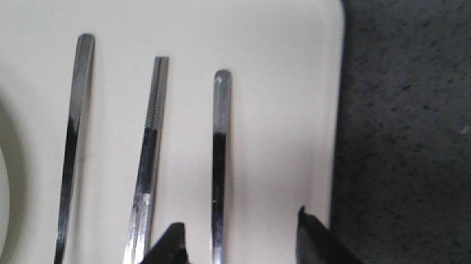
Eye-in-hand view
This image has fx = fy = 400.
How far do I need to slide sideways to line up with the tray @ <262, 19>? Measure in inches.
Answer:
0.4 in to the right
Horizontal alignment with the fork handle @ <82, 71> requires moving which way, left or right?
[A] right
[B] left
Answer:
B
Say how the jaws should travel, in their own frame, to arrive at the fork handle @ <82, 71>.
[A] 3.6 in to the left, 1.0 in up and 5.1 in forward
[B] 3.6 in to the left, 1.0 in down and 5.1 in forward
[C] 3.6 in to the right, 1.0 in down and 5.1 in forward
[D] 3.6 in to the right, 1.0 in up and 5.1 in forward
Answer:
A
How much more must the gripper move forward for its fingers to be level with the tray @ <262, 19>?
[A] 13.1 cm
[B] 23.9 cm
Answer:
A
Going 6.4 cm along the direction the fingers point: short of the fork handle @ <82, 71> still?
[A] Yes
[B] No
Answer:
A
